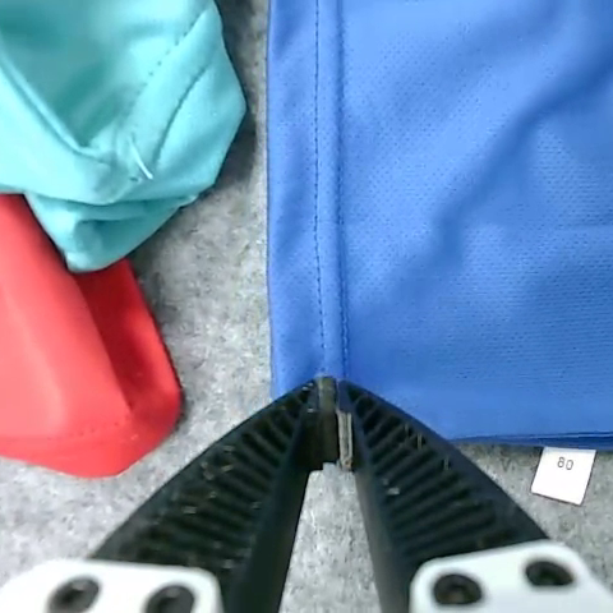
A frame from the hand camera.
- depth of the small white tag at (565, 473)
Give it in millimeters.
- It's roughly 152 mm from the lens.
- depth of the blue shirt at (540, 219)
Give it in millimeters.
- It's roughly 146 mm from the lens.
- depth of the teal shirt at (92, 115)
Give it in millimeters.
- It's roughly 122 mm from the lens.
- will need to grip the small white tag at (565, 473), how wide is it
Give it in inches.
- The small white tag at (565, 473): about 0.5 in.
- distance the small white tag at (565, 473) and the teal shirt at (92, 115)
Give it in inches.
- Roughly 5.6 in.
